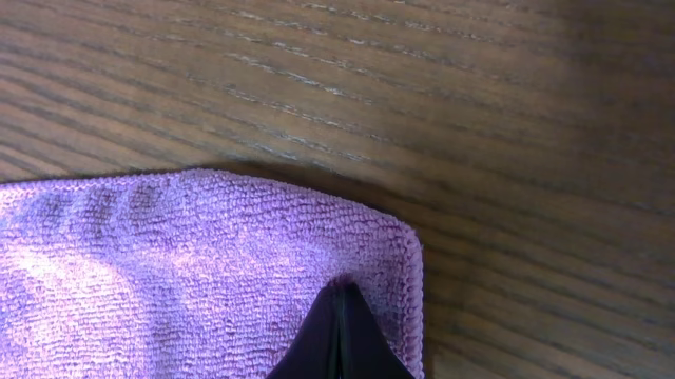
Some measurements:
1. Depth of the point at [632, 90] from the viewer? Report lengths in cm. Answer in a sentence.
The camera is separated from the point at [632, 90] by 8.4 cm.
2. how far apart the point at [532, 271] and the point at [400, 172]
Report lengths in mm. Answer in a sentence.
In the real scene, the point at [532, 271] and the point at [400, 172] are separated by 43 mm, point to point.
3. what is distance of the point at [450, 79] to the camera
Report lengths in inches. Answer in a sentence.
The point at [450, 79] sits 3.6 in from the camera.
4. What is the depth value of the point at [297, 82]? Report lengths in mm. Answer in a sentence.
The point at [297, 82] is at a depth of 96 mm.
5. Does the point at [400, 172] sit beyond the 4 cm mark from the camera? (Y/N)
Y
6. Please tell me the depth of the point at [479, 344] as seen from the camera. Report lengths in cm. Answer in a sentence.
Looking through the camera, the point at [479, 344] is about 9.3 cm away.
